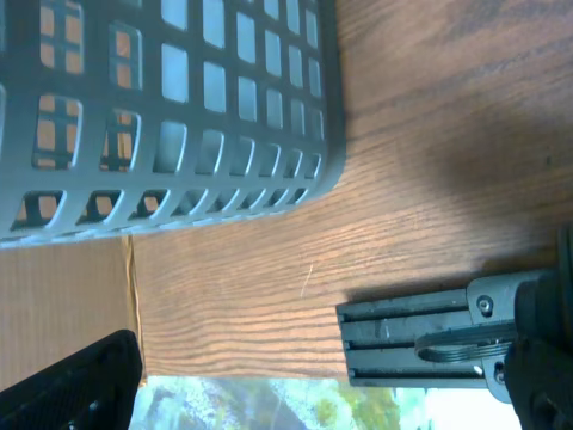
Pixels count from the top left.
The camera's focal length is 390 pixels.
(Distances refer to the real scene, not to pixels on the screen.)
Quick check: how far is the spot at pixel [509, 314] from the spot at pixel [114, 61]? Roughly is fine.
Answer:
Just about 0.22 meters.
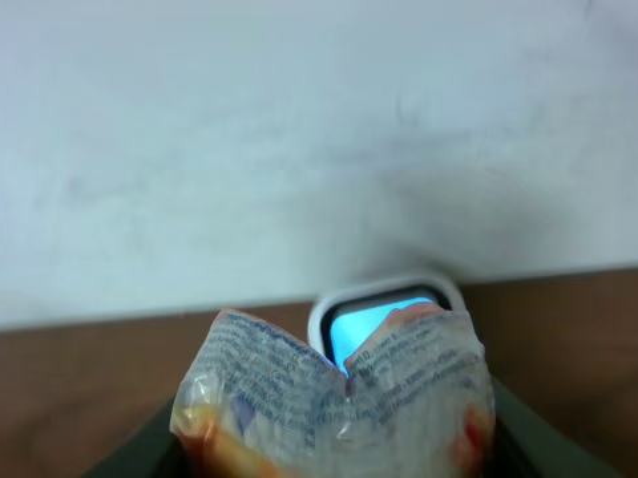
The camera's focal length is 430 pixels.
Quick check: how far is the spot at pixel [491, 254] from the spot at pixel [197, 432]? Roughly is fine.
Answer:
Just about 0.27 meters.
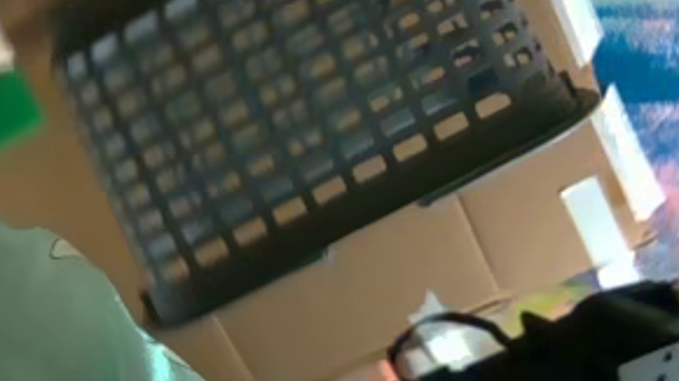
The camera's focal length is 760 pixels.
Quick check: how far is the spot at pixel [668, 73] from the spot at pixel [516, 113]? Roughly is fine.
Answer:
Just about 0.53 meters.
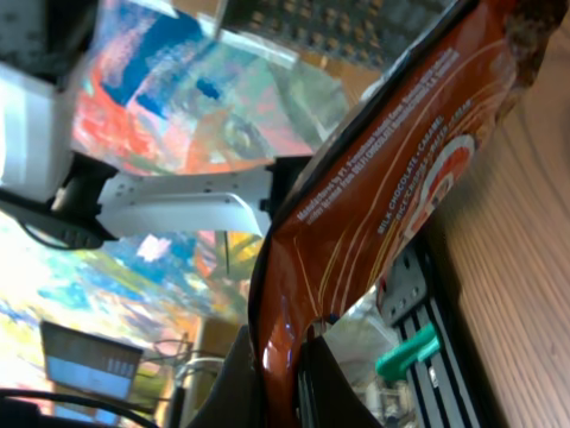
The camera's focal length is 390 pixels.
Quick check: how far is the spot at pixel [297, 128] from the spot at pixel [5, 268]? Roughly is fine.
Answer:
Just about 1.23 meters.
